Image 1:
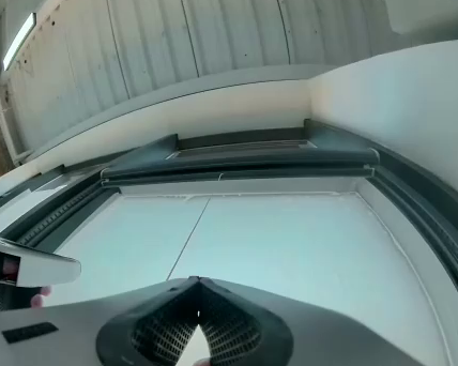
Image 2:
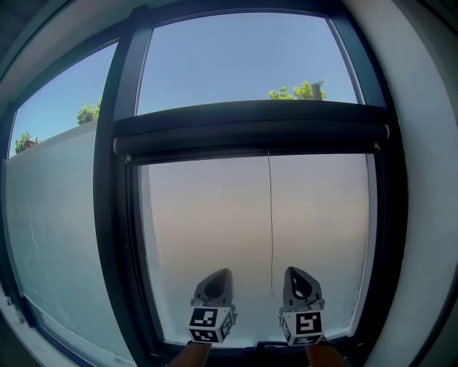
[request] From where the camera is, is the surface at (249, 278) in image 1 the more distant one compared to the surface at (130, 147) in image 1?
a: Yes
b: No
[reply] b
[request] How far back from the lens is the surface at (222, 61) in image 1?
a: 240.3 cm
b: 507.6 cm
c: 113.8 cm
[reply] c
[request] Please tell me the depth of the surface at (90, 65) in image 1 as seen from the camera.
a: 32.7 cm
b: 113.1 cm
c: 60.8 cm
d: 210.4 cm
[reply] b
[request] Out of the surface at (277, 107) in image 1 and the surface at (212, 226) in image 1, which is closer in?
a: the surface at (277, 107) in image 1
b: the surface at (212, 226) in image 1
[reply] b
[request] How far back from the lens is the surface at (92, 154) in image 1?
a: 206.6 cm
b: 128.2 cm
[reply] b
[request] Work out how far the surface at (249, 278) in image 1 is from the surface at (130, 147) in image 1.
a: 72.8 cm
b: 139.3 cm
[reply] b
